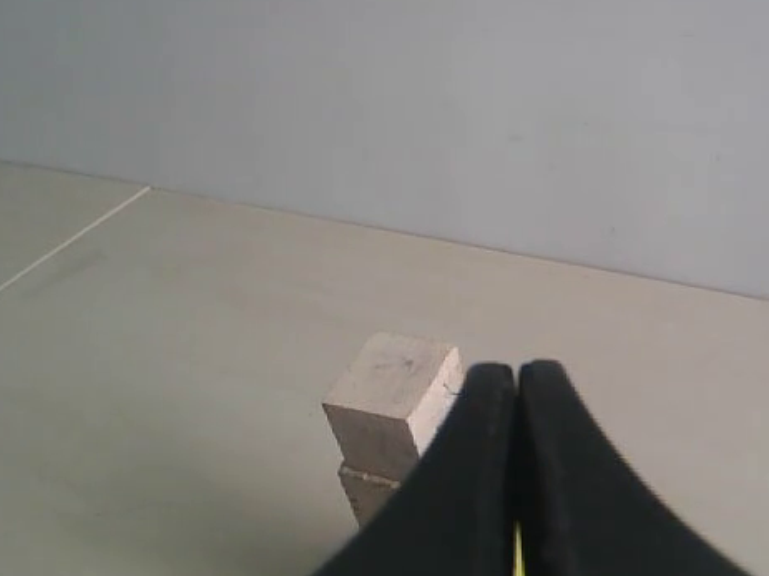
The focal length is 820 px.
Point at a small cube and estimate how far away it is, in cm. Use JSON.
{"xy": [387, 405], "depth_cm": 30.7}
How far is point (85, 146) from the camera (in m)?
1.035
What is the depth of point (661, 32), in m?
0.575
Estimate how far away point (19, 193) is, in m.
1.070
